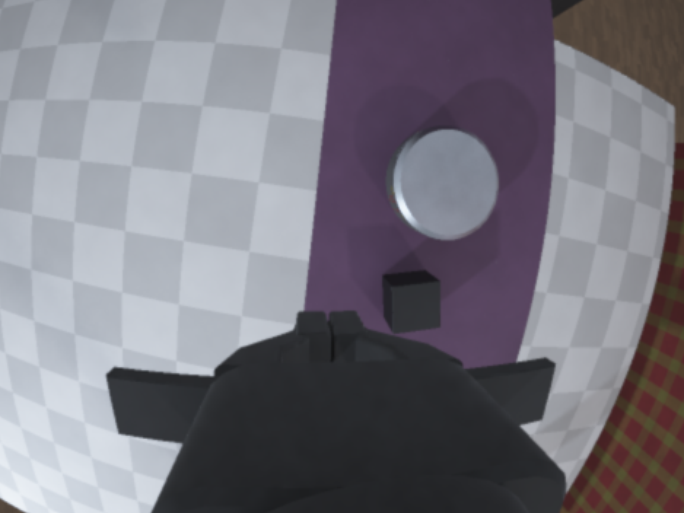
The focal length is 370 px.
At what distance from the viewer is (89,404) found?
30.1 cm

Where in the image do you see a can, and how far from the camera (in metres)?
[442, 182], 0.255 metres

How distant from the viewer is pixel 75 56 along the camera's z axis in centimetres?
23.6

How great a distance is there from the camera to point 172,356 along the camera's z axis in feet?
0.98

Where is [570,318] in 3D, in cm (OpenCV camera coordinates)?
(23.8, 6.6, 33.0)

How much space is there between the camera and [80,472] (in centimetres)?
31.8

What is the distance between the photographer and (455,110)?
0.28 m

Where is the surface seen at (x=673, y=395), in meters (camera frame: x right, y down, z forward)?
(0.532, 0.227, 0.394)

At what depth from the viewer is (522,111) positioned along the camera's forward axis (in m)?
0.28

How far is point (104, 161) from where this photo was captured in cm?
26.0

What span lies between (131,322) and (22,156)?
0.648 feet

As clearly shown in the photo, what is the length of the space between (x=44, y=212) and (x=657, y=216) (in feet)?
2.13

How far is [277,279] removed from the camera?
0.29m

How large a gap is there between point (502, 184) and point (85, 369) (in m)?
0.43

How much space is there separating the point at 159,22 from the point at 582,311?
490mm

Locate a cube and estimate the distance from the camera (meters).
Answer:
(412, 300), 0.267 meters
